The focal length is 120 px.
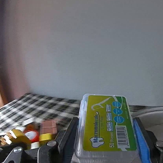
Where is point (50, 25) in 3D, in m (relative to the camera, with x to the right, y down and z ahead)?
(-0.149, -0.248, 0.492)

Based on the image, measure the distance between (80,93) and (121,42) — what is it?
0.26 meters

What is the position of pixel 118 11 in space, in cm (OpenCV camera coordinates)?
(10.8, -22.8, 32.7)

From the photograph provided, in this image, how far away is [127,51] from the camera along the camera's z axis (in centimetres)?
35.4

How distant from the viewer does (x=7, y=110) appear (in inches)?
20.42

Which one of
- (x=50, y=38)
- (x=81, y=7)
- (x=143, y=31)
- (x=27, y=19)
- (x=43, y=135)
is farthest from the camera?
(x=27, y=19)

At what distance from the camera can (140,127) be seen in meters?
0.09

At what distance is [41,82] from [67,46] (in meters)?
0.26

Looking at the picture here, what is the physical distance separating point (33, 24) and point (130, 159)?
66.7 centimetres

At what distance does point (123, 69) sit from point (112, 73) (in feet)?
0.14

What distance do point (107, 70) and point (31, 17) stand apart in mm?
503

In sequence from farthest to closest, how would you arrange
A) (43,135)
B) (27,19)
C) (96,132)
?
(27,19), (43,135), (96,132)

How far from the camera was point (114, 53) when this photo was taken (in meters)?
0.38

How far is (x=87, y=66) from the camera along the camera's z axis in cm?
44.9

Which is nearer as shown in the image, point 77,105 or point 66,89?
point 77,105

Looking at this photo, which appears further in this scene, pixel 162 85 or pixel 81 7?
pixel 81 7

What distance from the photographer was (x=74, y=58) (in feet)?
1.54

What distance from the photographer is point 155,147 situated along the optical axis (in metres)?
0.06

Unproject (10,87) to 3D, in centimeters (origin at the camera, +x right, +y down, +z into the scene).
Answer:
(-59.3, 3.4, 87.6)

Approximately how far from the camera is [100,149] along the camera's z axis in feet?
0.26

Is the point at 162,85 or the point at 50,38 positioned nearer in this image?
the point at 162,85

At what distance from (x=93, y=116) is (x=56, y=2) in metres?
0.52

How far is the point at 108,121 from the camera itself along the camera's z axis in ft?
0.33
